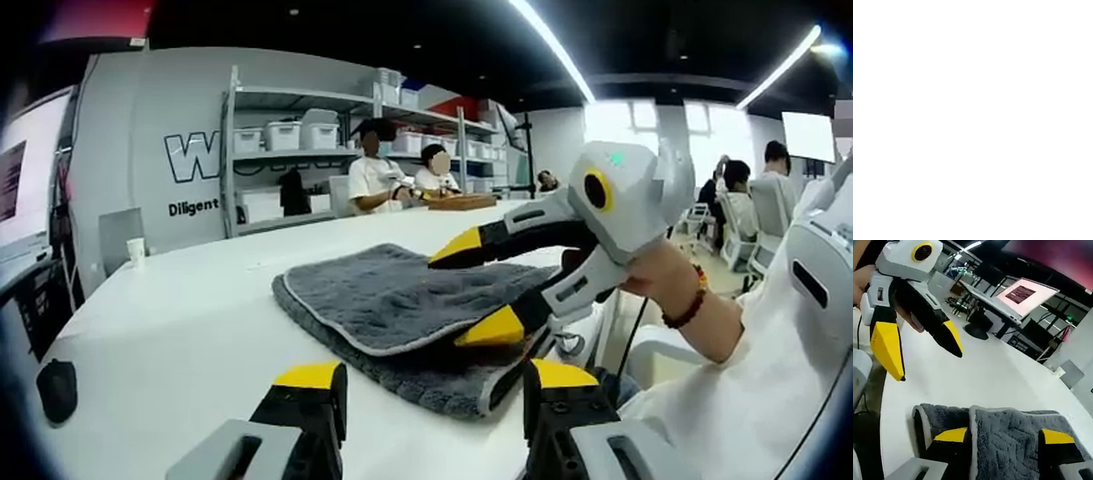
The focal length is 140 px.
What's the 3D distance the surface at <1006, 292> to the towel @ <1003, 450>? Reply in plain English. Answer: Estimated: 31.1 inches.
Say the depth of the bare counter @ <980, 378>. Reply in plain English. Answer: The camera is 11.0 inches from the bare counter @ <980, 378>.
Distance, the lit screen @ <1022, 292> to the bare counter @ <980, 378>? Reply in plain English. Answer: 22.5 inches or so.
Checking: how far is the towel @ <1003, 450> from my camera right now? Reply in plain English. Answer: Estimated at 5.1 inches.
